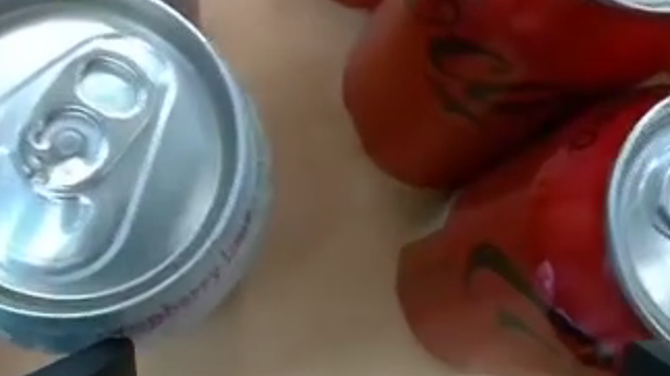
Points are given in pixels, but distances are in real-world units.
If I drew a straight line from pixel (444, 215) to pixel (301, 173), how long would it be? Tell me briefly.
The 3D distance between pixel (444, 215) and pixel (301, 173) comes to 5.9 cm.
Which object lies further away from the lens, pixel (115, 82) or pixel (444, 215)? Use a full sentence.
In this photo, of pixel (115, 82) and pixel (444, 215), the more distant one is pixel (444, 215).
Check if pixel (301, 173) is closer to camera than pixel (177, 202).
No.
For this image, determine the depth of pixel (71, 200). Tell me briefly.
The distance between the lens and pixel (71, 200) is 9.9 cm.
